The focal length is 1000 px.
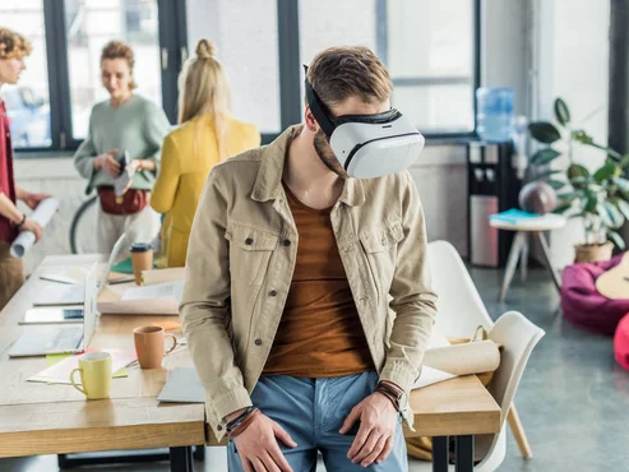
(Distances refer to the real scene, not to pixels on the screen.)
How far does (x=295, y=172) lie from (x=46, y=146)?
573 cm

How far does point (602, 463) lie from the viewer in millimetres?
3800

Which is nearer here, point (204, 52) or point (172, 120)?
point (204, 52)

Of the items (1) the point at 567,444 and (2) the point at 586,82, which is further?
(2) the point at 586,82

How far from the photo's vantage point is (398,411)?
2.15 metres

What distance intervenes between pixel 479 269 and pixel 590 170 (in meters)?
1.06

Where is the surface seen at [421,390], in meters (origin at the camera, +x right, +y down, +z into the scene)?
(0.25, 0.36, 2.36)

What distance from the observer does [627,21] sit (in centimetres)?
635

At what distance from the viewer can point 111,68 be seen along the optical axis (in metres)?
5.05

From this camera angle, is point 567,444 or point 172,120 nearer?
point 567,444

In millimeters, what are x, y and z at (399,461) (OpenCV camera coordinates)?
(184, 484, 2151)

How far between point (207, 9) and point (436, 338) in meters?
5.28

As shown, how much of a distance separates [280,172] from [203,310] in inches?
13.6

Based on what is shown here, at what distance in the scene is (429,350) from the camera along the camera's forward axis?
2.49 meters

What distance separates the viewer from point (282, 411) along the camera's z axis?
7.02ft

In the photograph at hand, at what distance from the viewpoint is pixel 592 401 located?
4.50 meters

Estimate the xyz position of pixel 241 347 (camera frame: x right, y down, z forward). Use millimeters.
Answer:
(-159, 244, 2186)

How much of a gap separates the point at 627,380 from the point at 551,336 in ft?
2.69

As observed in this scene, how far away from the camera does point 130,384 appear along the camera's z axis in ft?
7.97

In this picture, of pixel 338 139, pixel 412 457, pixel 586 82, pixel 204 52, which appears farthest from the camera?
pixel 586 82

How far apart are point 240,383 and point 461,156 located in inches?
227

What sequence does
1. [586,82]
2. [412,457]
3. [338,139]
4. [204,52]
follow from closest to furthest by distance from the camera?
1. [338,139]
2. [412,457]
3. [204,52]
4. [586,82]

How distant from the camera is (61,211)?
7.49 meters
